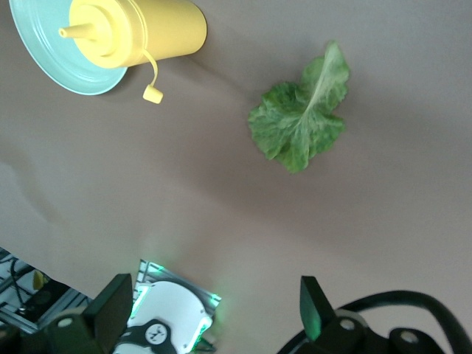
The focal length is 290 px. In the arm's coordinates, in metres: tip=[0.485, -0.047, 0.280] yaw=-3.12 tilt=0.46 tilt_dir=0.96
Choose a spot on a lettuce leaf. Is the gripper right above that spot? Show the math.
Lettuce leaf: pixel (293, 127)
Going straight down, the gripper lands at: (282, 133)
Error right in the image ≈ 0.014 m
Error up in the image ≈ 0.011 m
Image right, in the arm's axes = (cos(yaw), sin(yaw)) = (cos(-3.12), sin(-3.12)) = (-1.000, -0.022)
Image up, in the arm's axes = (-sin(yaw), cos(yaw)) = (0.022, -1.000)
Move = error right * image right + error up * image up = 0.014 * (-1.000, -0.022) + 0.011 * (0.022, -1.000) = (-0.014, -0.011) m
Goal = tip + move = (0.485, -0.047) + (-0.014, -0.011) = (0.471, -0.058) m
Distance to move = sqrt((-0.014)^2 + (-0.011)^2) = 0.018 m
Lined up (within 0.02 m)? 0.018 < 0.02, so yes
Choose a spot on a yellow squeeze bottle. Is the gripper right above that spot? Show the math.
Yellow squeeze bottle: pixel (116, 33)
Going straight down, the gripper lands at: (282, 133)
Error right in the image ≈ -0.124 m
Error up in the image ≈ 0.127 m
Image right, in the arm's axes = (cos(yaw), sin(yaw)) = (cos(-3.12), sin(-3.12)) = (-1.000, -0.022)
Image up, in the arm's axes = (-sin(yaw), cos(yaw)) = (0.022, -1.000)
Move = error right * image right + error up * image up = -0.124 * (-1.000, -0.022) + 0.127 * (0.022, -1.000) = (0.127, -0.124) m
Goal = tip + move = (0.485, -0.047) + (0.127, -0.124) = (0.612, -0.171) m
Distance to move = sqrt(0.127^2 + (-0.124)^2) = 0.177 m
Lined up (within 0.02 m)? 0.177 >= 0.02, so no
